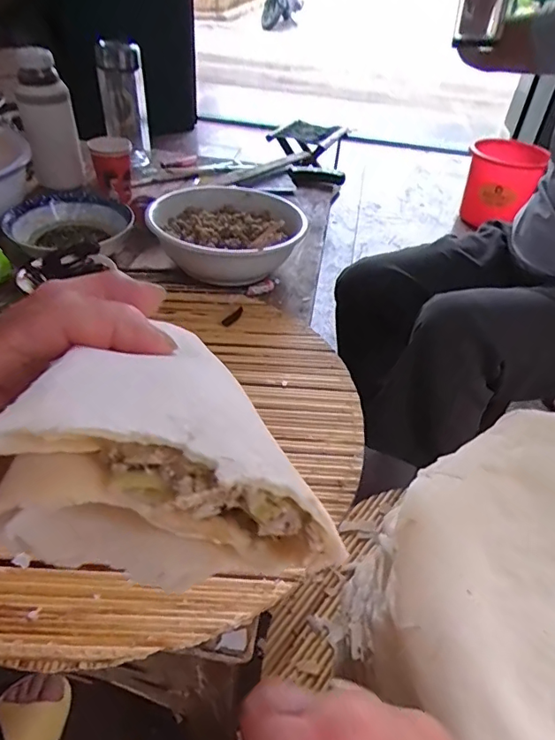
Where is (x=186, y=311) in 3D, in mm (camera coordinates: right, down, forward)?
(-119, -77, 653)

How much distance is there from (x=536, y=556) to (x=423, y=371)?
1.290ft

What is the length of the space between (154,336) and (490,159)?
234.8cm

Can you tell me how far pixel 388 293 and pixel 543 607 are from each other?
681 mm

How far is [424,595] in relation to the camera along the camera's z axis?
13.22 inches

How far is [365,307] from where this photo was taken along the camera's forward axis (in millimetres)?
966

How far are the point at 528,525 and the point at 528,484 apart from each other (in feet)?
0.12

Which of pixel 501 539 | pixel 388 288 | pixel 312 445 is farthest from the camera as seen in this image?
pixel 388 288

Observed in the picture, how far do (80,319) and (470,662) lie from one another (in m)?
0.30

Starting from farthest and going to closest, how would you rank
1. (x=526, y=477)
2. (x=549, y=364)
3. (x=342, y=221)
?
(x=342, y=221) > (x=549, y=364) > (x=526, y=477)

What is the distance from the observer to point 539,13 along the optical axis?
86.9cm

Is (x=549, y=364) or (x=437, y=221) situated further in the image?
(x=437, y=221)

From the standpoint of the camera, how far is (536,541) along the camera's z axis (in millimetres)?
364

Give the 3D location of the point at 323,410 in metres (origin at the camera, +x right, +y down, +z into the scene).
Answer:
(0.047, 0.041, 0.516)

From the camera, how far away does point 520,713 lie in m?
0.28

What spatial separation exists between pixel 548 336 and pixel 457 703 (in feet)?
1.82

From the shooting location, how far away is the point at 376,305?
3.152 ft

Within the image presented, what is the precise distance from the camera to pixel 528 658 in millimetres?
305

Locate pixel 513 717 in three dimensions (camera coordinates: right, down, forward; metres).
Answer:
(0.133, 0.196, 0.283)

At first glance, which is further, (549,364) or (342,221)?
(342,221)

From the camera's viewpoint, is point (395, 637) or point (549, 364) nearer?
point (395, 637)

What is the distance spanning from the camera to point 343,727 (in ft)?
0.28

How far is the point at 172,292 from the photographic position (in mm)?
693
